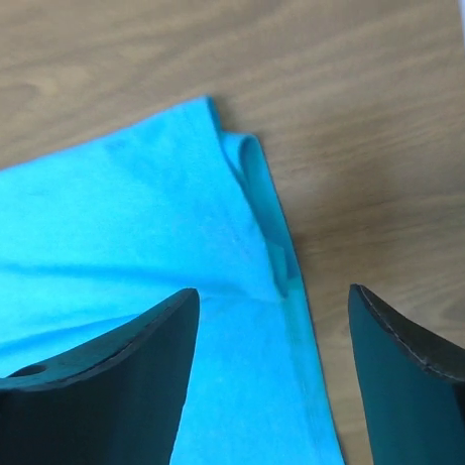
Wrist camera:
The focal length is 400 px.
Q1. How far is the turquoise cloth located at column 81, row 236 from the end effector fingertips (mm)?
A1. 121 mm

